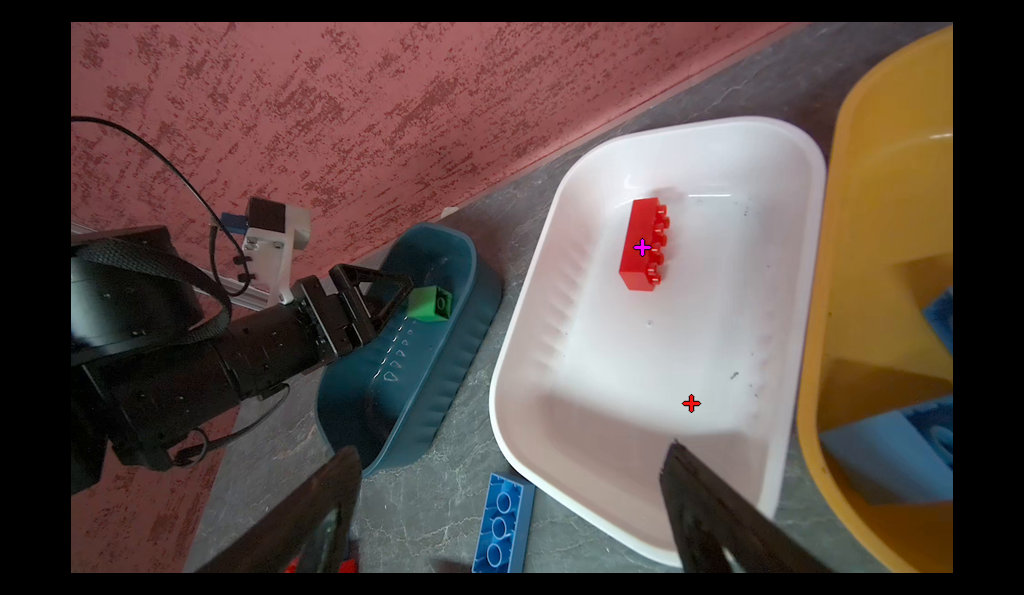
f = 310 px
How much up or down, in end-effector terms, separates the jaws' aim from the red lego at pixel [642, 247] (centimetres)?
up by 0.8 cm

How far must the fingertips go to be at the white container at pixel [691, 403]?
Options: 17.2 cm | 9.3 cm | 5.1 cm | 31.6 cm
17.2 cm

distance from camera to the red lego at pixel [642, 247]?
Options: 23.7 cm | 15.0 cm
23.7 cm

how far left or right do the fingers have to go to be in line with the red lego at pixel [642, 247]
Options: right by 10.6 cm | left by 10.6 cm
right by 10.6 cm

